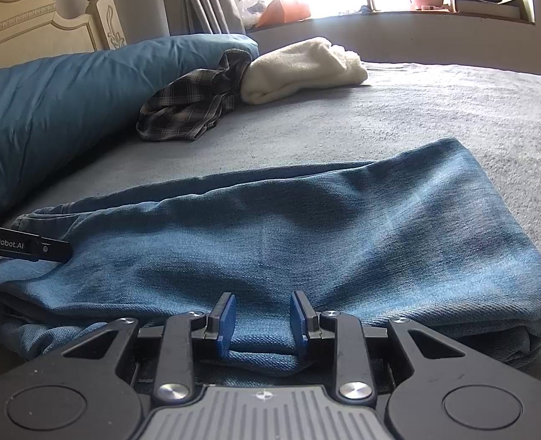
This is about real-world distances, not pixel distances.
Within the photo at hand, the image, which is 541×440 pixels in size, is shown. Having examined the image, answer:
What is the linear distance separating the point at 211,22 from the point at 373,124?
1.266 metres

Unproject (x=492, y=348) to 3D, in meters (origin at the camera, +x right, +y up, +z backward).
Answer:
(0.096, -0.055, -0.100)

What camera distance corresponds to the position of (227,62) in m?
0.543

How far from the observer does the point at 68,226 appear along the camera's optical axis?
258mm

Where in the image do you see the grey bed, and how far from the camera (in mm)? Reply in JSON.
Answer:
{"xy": [477, 115], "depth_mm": 319}

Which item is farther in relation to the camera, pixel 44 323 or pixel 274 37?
pixel 274 37

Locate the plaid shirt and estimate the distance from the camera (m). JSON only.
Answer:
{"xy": [188, 111], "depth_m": 0.531}

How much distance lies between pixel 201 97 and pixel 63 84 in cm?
29.4

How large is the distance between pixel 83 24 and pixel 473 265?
1.448m

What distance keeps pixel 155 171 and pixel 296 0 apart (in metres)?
1.471

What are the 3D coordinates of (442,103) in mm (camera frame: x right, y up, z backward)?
(242, 164, -367)

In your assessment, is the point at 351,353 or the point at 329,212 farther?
the point at 329,212

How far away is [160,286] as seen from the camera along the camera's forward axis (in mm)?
175

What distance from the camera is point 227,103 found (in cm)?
54.5

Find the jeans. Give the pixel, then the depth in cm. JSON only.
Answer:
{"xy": [309, 232], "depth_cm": 19.4}

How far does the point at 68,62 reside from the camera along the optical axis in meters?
0.554

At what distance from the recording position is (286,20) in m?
1.345

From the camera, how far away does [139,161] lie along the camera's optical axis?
1.432ft

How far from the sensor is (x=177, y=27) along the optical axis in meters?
1.260

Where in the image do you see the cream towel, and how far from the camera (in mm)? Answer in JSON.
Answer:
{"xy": [301, 69], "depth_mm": 519}

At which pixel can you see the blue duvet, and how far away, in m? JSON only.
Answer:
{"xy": [37, 115], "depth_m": 0.418}

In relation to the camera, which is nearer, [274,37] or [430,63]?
[430,63]
